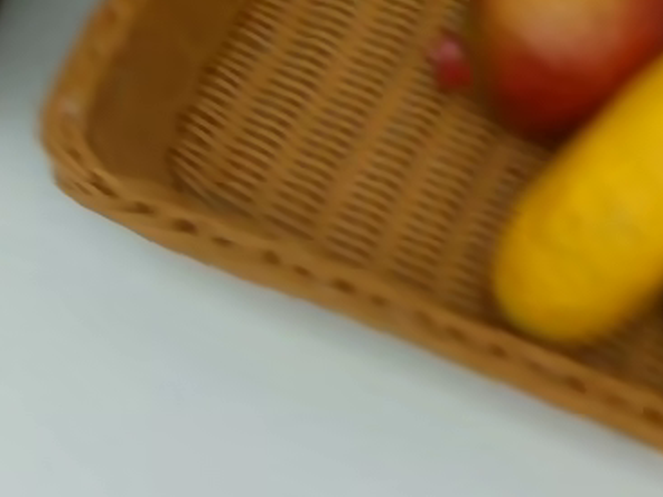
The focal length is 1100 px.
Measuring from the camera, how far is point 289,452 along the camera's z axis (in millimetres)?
400

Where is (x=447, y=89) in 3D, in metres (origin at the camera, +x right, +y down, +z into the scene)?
(0.047, -0.065, 0.453)

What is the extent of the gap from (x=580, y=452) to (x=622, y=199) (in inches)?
4.38

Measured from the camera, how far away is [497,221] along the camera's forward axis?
439 millimetres

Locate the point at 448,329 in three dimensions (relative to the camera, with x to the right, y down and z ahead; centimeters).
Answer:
(3.9, 2.7, 36.4)

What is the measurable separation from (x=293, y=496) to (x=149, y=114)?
153 mm

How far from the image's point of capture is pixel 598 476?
41.4 cm

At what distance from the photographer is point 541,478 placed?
16.15 inches

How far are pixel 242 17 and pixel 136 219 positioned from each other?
0.127m

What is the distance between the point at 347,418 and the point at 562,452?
8.1 centimetres

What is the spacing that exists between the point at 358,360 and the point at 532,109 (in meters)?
0.113

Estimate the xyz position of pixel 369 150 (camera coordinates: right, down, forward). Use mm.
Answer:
(15, -39, 443)

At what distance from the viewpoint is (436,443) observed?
409 millimetres

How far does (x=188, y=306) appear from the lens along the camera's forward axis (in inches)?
16.30

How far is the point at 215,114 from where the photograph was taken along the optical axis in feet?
1.439

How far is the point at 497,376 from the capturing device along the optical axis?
0.369m

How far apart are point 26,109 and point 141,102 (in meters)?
0.054

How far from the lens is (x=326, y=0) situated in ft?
1.519
